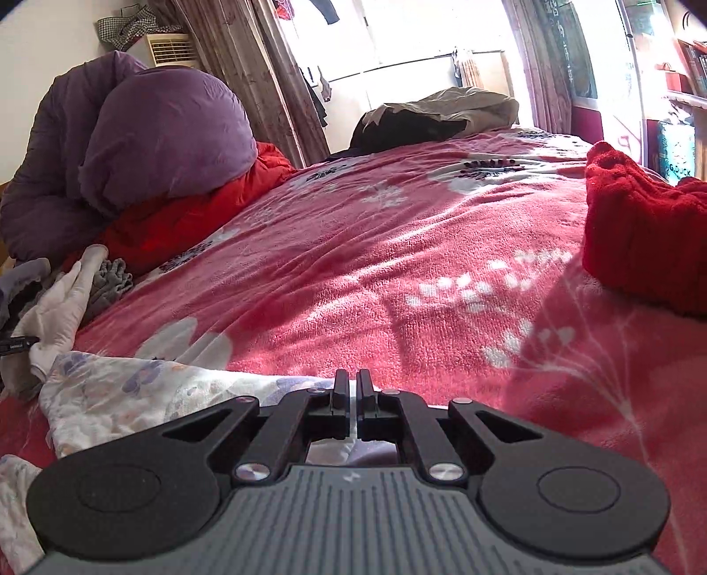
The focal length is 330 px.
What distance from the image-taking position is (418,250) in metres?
0.313

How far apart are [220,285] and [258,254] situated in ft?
0.245

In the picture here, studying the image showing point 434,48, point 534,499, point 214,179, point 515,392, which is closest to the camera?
point 534,499

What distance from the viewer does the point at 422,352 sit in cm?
20.6

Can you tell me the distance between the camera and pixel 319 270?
327 millimetres

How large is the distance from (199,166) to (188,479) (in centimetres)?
73.8

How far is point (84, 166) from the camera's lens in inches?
20.58

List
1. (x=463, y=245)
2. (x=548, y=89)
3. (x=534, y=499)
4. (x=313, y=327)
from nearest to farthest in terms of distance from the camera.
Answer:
(x=534, y=499), (x=313, y=327), (x=463, y=245), (x=548, y=89)

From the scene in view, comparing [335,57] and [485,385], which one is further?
[335,57]

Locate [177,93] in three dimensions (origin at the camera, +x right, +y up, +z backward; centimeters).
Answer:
(-38.3, 45.8, -55.4)

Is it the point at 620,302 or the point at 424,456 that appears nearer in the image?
the point at 424,456

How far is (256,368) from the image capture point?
0.804ft

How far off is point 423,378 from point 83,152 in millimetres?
943

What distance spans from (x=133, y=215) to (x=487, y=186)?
2.326 ft

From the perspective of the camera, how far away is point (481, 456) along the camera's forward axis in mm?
65

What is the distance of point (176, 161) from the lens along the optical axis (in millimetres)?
588

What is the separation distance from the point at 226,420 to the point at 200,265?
1.522ft

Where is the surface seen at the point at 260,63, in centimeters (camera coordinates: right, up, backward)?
(-55.7, 148.3, -163.8)

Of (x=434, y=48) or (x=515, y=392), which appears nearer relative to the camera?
(x=515, y=392)

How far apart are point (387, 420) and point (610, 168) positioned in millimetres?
282

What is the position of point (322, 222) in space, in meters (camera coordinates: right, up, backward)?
(-0.038, 0.109, -0.461)

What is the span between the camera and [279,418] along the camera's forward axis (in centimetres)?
8.0

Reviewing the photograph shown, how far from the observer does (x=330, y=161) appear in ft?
3.570
